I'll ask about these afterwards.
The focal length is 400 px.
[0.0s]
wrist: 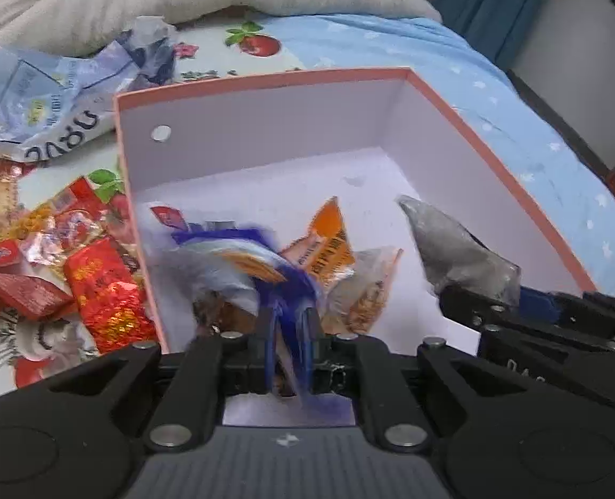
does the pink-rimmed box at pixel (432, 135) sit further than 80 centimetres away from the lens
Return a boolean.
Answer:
False
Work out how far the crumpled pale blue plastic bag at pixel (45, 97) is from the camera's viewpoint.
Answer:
37.0 centimetres
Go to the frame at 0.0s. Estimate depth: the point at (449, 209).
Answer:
41.0 centimetres
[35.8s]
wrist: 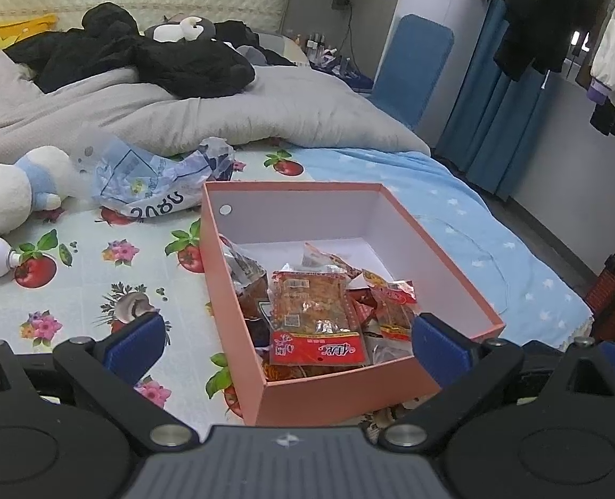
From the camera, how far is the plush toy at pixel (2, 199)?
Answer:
45.5 centimetres
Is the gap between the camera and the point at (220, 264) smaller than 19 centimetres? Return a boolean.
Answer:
False
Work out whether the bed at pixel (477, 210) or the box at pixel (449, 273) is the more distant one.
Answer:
The bed
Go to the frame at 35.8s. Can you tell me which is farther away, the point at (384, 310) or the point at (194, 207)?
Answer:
The point at (194, 207)
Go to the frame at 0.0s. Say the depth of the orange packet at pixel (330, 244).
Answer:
33.2 centimetres
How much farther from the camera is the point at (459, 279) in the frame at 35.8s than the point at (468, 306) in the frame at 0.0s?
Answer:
32.4 centimetres
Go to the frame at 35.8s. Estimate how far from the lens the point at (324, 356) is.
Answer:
44.2 centimetres
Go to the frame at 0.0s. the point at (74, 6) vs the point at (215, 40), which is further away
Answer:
The point at (215, 40)
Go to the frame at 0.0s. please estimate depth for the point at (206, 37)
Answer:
55.5 centimetres
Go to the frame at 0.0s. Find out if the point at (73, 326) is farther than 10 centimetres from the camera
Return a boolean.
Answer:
True
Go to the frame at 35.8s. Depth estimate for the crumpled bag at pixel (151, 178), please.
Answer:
67.7 centimetres
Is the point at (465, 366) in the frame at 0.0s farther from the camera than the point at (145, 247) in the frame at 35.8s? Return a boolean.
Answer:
False
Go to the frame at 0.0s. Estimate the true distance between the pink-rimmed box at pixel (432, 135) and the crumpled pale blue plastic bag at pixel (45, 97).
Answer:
44.8 centimetres
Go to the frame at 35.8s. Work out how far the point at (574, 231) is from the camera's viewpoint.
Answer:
204.8 centimetres
